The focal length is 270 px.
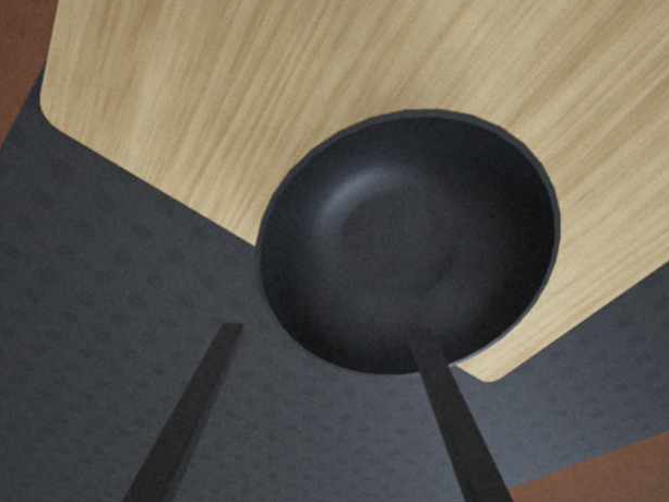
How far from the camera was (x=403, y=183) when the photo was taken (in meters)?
0.18

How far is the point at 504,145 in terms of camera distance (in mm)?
123

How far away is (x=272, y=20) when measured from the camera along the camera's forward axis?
14.4 cm

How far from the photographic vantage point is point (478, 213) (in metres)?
0.17

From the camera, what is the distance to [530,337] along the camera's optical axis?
0.798 feet

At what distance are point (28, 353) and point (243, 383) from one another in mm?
204

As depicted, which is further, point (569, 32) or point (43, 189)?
point (43, 189)

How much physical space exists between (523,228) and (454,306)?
69 mm

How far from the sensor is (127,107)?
160mm

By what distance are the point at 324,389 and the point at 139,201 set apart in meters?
0.24

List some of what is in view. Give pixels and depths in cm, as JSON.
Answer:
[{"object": "bowl", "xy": [407, 240], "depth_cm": 19.6}]

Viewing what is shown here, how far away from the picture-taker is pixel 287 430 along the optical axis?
305 mm

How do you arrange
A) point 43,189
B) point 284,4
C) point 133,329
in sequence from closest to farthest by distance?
1. point 284,4
2. point 43,189
3. point 133,329

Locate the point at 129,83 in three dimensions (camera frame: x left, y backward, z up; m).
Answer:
(0.120, -0.155, 0.097)

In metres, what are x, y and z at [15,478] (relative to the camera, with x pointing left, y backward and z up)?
(0.426, -0.347, -0.305)

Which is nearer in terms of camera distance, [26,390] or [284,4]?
[284,4]

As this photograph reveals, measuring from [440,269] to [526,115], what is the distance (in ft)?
0.36

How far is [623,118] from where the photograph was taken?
16.7 centimetres
